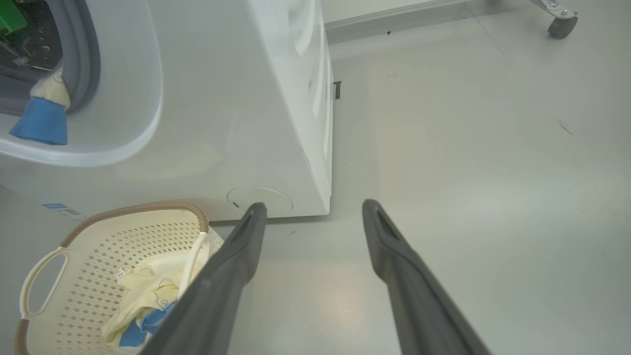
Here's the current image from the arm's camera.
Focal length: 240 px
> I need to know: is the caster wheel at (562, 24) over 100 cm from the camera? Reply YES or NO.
NO
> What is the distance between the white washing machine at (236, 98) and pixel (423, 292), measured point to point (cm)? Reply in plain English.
The Euclidean distance from the white washing machine at (236, 98) to pixel (423, 292) measures 22.6 cm.
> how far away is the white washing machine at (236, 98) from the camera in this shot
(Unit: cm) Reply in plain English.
In camera coordinates, the white washing machine at (236, 98) has a depth of 23.3 cm.
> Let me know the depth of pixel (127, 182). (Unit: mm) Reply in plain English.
The camera sees pixel (127, 182) at a depth of 376 mm.
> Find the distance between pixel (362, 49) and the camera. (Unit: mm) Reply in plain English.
The estimated depth of pixel (362, 49) from the camera is 775 mm.
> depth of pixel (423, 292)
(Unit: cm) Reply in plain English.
The distance from the camera to pixel (423, 292) is 6.5 cm.
